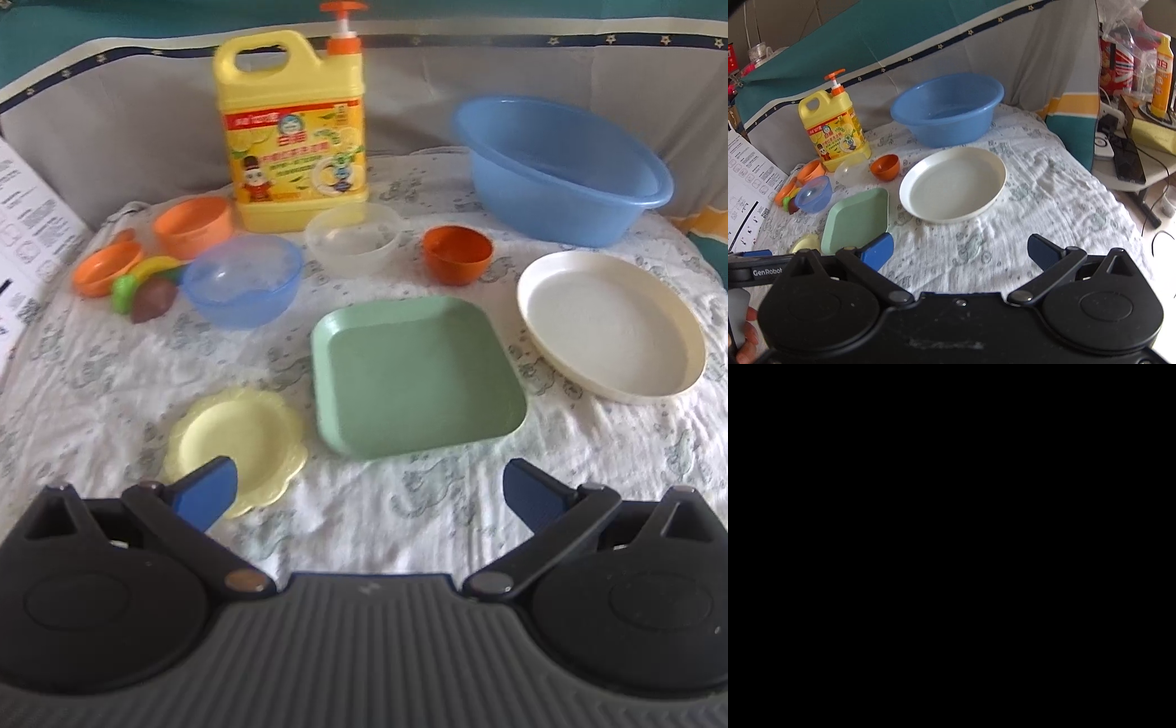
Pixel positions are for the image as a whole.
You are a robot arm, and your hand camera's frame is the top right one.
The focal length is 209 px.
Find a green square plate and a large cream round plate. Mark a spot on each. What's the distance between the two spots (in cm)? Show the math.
Green square plate: at (856, 218), depth ≈ 35.8 cm
Large cream round plate: at (952, 184), depth ≈ 37.4 cm
Gap in the image plane ≈ 19.4 cm
Depth gap = 37.4 - 35.8 = 1.6 cm
Distance = √(gap in the image plane² + depth gap²) = √(19.4² + 1.6²) = 19.5 cm
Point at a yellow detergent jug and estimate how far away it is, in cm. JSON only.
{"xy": [836, 126], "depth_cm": 43.6}
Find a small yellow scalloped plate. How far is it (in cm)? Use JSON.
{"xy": [805, 242], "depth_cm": 32.7}
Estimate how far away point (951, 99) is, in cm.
57.5
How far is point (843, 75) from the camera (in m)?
0.52
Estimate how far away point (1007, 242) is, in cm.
26.3
